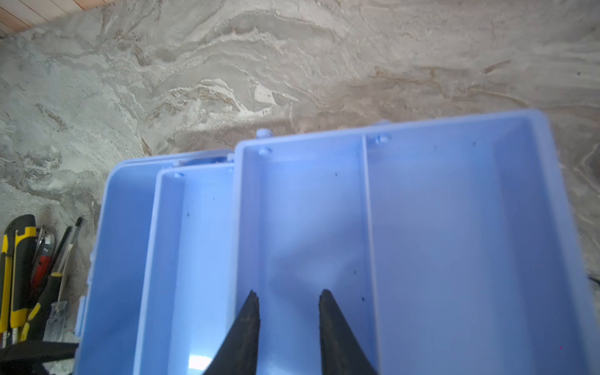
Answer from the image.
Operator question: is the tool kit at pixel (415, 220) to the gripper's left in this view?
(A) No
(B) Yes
(A)
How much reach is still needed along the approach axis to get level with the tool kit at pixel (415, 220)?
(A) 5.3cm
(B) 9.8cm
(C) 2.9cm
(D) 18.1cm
(C)
